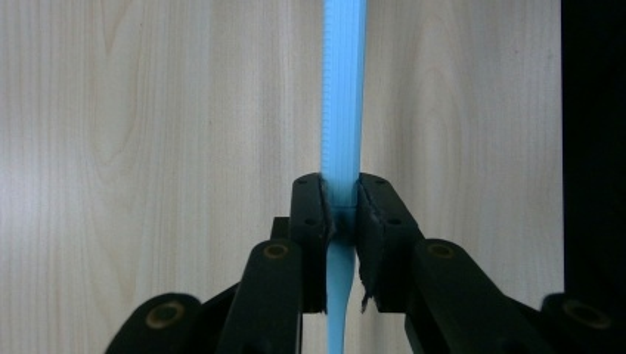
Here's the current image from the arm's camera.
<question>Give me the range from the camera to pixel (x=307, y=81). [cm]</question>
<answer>Approx. 18.1 centimetres</answer>
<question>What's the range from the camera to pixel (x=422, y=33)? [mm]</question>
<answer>Approx. 172 millimetres</answer>
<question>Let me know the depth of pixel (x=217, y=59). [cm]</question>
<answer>Approx. 18.9 centimetres</answer>
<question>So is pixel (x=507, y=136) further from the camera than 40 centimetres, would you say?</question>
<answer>No</answer>
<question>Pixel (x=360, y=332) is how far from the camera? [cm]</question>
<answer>Approx. 17.5 centimetres</answer>
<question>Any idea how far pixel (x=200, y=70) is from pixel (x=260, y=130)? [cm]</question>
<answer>Approx. 5.3 centimetres</answer>
